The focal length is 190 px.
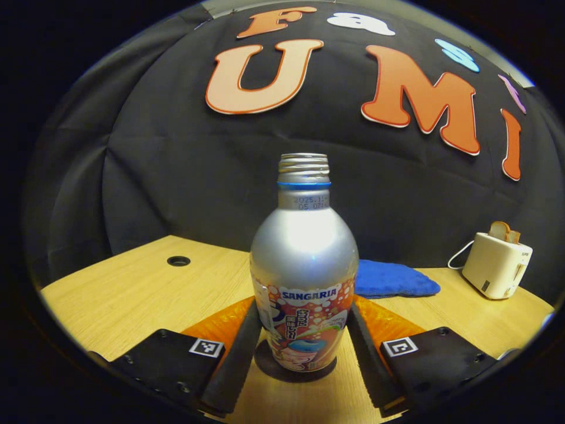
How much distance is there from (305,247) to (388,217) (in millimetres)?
361

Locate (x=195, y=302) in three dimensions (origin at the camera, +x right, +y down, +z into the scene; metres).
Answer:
(-0.134, 0.151, 0.228)

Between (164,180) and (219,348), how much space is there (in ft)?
1.543

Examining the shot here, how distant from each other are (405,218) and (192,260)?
0.483 metres

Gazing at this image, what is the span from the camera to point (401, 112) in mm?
290

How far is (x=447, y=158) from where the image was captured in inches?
11.94

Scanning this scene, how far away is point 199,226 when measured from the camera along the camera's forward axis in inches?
17.06

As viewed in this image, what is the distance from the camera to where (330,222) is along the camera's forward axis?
0.093 m

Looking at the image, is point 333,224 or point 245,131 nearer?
point 333,224

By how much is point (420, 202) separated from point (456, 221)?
169 millimetres

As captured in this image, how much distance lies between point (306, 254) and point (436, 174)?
17.13 inches

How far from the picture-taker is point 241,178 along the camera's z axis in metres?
0.387

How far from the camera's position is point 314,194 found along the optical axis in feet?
0.301

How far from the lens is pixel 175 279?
28.0 centimetres

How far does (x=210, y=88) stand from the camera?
13.37 inches

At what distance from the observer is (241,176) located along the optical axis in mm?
386

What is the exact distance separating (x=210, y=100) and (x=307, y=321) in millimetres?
485

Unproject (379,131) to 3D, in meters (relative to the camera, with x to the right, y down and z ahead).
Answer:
(0.194, -0.192, 0.317)

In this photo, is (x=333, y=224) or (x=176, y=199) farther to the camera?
(x=176, y=199)

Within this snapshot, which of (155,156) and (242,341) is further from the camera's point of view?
(155,156)

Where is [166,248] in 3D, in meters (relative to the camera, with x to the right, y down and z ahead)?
(-0.291, 0.098, 0.396)
